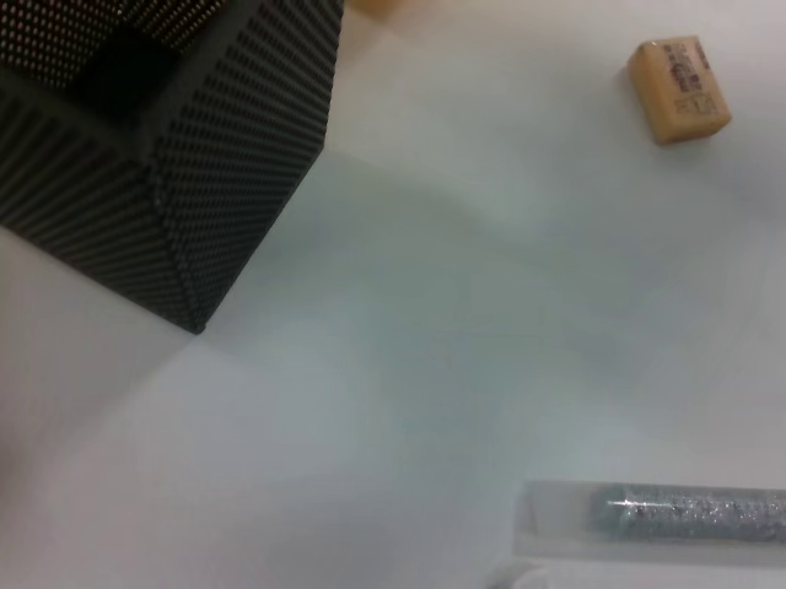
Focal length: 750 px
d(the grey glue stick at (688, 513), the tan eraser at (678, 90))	13.2 cm.
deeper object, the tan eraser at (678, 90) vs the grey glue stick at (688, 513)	The tan eraser.
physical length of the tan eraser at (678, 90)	3.5 cm.
